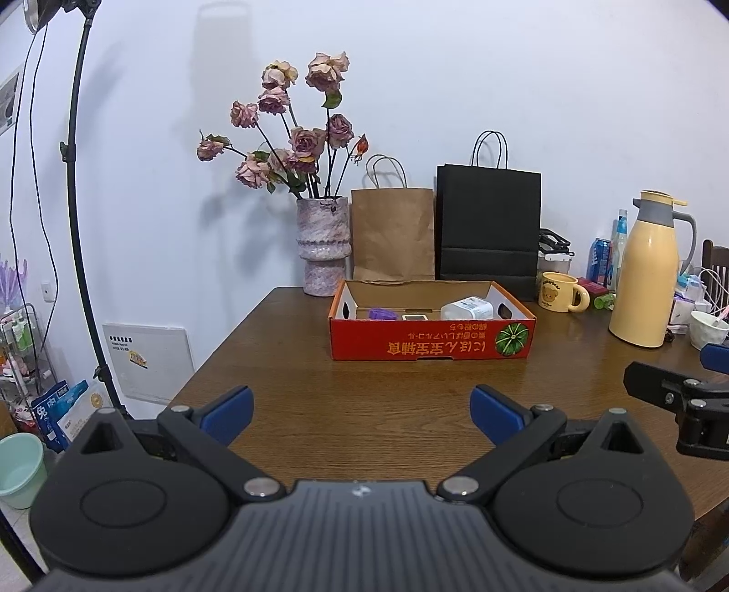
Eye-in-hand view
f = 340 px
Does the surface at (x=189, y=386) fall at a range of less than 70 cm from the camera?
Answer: yep
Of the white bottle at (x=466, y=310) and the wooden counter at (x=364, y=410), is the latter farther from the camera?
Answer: nope
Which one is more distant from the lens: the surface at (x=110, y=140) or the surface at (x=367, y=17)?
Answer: the surface at (x=110, y=140)
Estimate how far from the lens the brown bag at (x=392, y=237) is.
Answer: about 82.8 cm
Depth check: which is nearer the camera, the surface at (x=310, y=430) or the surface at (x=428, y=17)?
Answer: the surface at (x=310, y=430)
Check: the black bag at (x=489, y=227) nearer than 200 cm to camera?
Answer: yep
